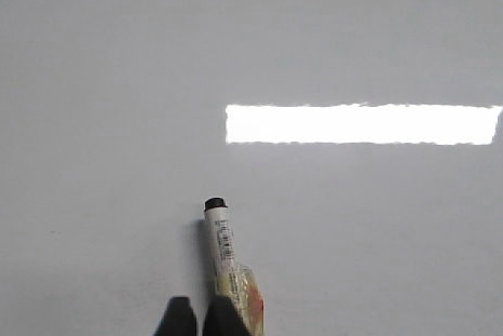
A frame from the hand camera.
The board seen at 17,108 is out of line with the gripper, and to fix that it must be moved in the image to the right.
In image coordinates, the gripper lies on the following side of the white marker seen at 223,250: left.
